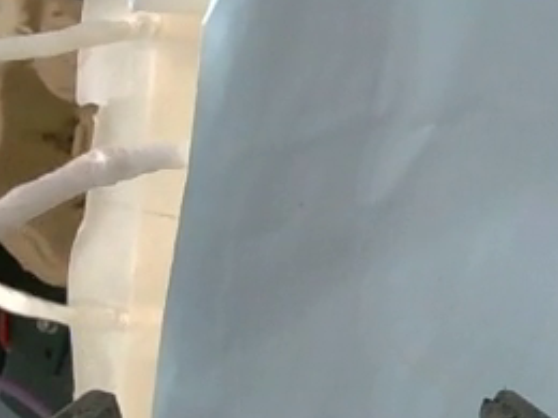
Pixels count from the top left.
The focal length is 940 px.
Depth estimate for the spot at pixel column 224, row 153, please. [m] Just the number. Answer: 0.163
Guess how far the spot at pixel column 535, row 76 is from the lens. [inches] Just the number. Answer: 7.7
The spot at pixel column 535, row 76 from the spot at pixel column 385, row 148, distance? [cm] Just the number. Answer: 3.9
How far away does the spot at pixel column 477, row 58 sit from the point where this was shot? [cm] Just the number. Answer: 18.6
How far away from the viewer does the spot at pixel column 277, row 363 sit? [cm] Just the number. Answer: 18.9
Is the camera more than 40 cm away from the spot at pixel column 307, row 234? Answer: nope
